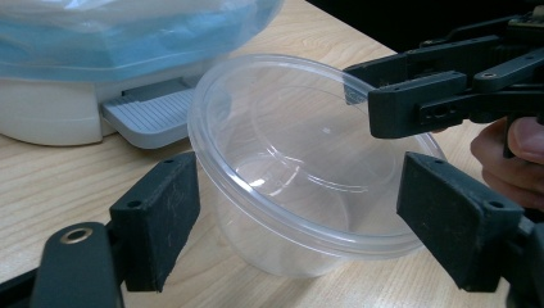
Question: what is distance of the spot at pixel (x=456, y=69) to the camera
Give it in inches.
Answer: 6.6 inches

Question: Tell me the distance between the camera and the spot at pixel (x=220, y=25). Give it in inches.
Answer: 5.5 inches

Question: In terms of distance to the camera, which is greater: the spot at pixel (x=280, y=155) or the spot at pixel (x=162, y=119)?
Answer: The spot at pixel (x=280, y=155)

